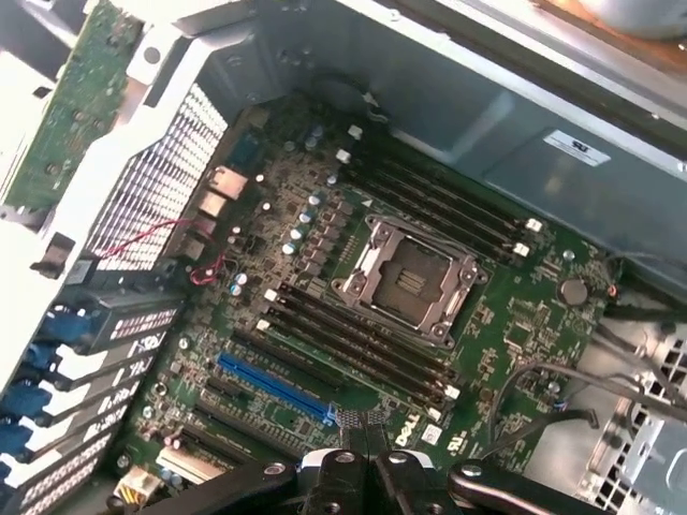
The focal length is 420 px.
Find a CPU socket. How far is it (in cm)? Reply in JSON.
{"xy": [411, 278], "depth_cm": 32.1}
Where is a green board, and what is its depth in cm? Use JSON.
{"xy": [87, 97], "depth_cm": 28.8}
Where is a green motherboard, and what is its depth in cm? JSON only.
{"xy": [273, 319], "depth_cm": 31.9}
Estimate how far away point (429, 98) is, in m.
0.246
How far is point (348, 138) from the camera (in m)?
0.317
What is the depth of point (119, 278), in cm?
24.8
